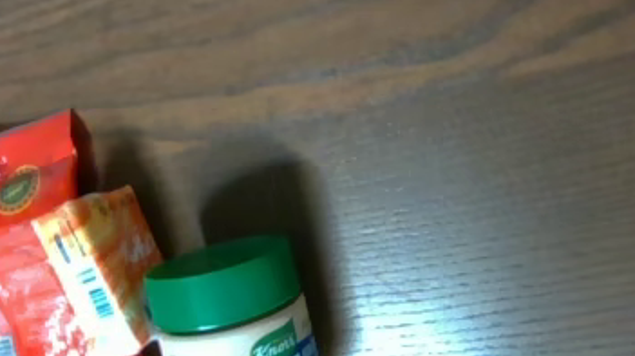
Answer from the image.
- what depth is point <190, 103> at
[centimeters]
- It's roughly 28.7 centimeters from the lens.
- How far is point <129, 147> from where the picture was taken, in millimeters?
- Somewhere near 301 millimeters.
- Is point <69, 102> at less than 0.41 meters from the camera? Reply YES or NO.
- YES.
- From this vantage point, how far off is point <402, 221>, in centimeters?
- The depth is 26.6 centimeters.
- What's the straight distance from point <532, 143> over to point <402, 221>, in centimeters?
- Straight line: 6.5 centimeters.
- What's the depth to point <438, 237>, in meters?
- I'd say 0.263 meters.
